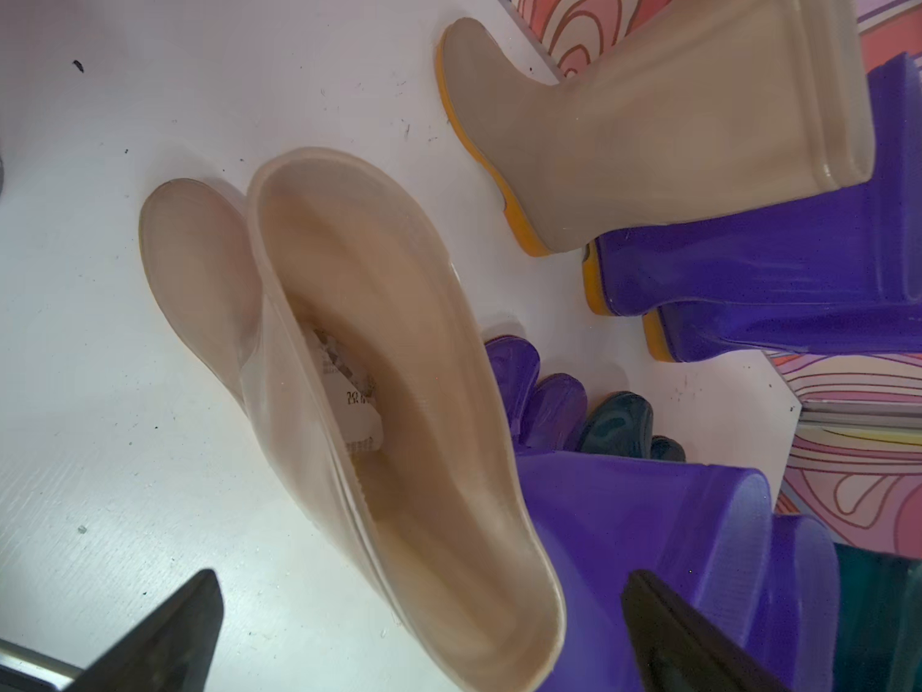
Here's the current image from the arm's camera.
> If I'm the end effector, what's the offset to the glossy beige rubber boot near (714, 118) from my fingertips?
The move is 8 in to the right, 4 in up and 11 in forward.
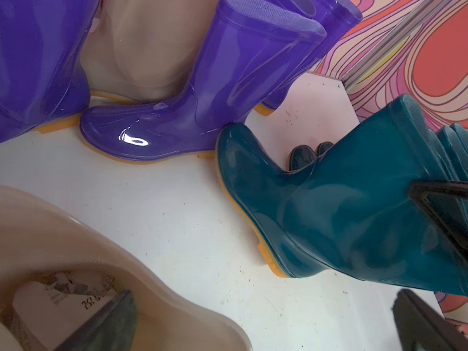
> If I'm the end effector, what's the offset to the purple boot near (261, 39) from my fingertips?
The move is 0 in to the left, 2 in up and 10 in forward.
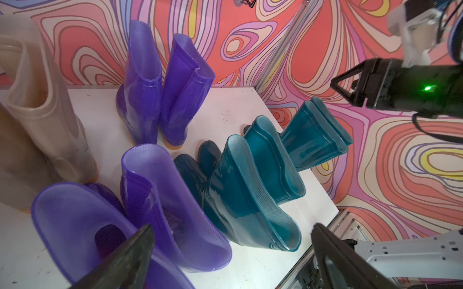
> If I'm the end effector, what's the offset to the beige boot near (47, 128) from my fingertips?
The move is 9 in to the left, 1 in up and 5 in forward.
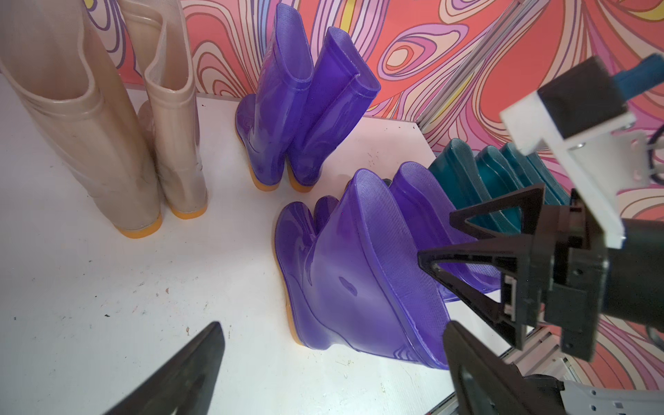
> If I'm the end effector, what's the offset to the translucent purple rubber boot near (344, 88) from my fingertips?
The move is 1 in to the right, 3 in up and 13 in forward.
